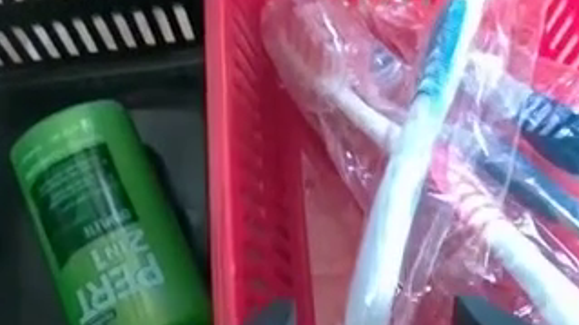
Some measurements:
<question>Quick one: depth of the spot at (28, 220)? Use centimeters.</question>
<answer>20 cm</answer>
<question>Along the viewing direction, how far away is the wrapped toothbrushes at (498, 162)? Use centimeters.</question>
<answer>13 cm</answer>
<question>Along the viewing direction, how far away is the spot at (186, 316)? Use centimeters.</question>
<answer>15 cm</answer>
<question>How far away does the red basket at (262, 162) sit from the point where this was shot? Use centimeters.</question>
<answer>16 cm</answer>
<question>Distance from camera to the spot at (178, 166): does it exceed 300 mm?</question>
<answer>No</answer>
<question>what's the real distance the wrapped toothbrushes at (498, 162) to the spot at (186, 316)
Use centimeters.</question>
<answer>9 cm</answer>
